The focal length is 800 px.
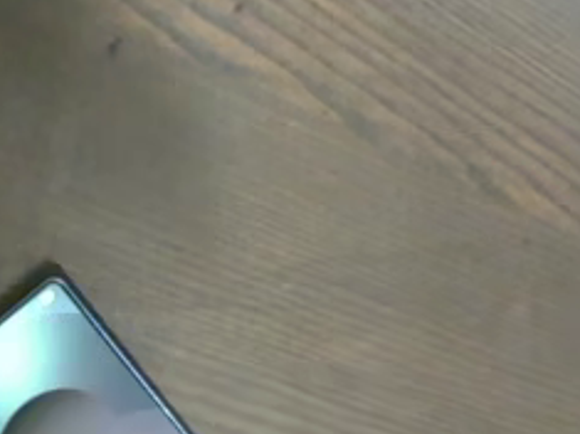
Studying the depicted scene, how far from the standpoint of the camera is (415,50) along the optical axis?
1.383 ft

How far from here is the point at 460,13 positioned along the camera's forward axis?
0.44 meters

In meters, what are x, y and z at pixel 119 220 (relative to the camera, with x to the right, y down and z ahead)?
(-0.068, 0.001, 0.318)

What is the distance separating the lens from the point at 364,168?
390 millimetres

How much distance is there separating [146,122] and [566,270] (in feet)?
0.85

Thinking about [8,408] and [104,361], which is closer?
[8,408]

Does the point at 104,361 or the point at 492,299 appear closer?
the point at 104,361

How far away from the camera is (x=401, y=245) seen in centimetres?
39.4

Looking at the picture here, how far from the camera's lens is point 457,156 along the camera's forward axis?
0.42 metres

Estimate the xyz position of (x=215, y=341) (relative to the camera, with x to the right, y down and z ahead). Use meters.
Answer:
(-0.031, 0.051, 0.334)

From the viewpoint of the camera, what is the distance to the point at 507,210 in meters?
0.44

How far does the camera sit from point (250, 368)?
13.40 inches

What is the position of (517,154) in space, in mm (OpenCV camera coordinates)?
(126, -35, 451)

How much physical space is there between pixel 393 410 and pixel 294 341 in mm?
62

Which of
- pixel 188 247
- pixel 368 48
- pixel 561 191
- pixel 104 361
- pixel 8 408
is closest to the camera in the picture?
pixel 8 408

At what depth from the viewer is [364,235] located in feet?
1.26

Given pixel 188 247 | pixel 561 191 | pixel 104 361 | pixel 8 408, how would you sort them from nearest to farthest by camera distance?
pixel 8 408 → pixel 104 361 → pixel 188 247 → pixel 561 191

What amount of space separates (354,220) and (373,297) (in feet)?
0.12

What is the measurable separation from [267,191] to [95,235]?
0.271 ft

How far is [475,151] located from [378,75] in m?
0.07

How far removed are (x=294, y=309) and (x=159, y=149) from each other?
0.09 metres

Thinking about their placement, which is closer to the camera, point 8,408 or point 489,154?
point 8,408

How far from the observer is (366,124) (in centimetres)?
39.5
